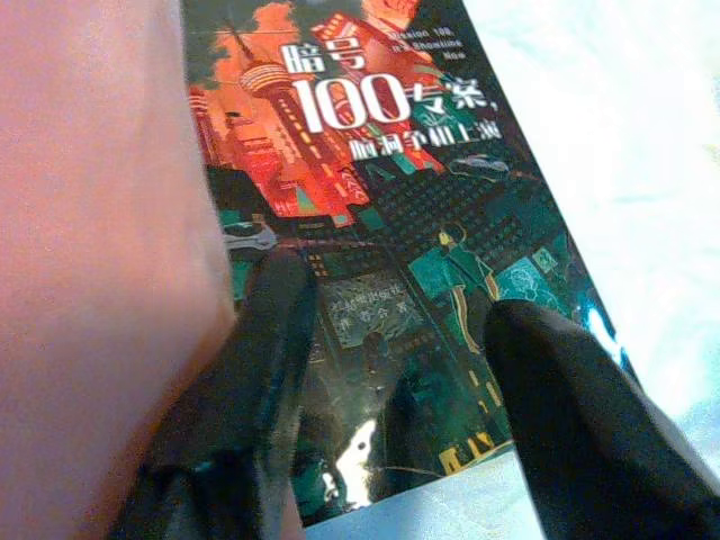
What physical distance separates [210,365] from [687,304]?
0.622 feet

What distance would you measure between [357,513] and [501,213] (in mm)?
113

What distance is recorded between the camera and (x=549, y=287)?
0.166 m

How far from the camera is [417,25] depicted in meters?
0.197

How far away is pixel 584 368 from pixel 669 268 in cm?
15.0

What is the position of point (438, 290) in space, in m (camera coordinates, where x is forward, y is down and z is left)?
(0.151, 0.007, -0.024)

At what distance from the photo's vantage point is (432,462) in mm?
131

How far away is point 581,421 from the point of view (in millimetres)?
63

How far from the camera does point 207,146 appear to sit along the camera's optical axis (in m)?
0.148

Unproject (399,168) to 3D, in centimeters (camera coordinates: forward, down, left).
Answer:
(16.6, -3.7, -1.3)

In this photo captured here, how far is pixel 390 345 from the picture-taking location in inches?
5.50

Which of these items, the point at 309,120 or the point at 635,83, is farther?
the point at 635,83

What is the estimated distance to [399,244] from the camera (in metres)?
0.154

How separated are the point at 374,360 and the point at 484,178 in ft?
0.279

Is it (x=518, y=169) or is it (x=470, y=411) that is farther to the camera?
(x=518, y=169)

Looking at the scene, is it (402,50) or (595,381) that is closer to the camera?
(595,381)

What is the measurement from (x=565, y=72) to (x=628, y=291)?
0.353ft

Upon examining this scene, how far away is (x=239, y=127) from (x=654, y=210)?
0.172 metres

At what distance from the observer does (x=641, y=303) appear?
176 millimetres

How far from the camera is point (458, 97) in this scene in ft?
0.617

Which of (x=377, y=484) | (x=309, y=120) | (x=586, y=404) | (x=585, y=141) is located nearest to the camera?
(x=586, y=404)

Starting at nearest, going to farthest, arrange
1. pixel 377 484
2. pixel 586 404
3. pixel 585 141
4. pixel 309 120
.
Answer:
pixel 586 404 < pixel 377 484 < pixel 309 120 < pixel 585 141

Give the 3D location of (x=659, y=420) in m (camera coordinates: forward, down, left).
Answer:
(0.061, 0.020, -0.040)
